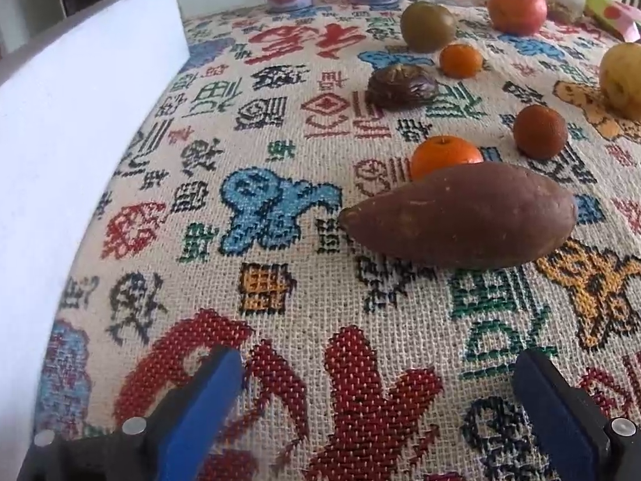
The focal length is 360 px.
In which horizontal direction must the small orange located at (445, 154) be translated to be centred in the frame?
Answer:
left
Is the width of the sweet potato located at (461, 215) under 2 in?
Answer:
yes
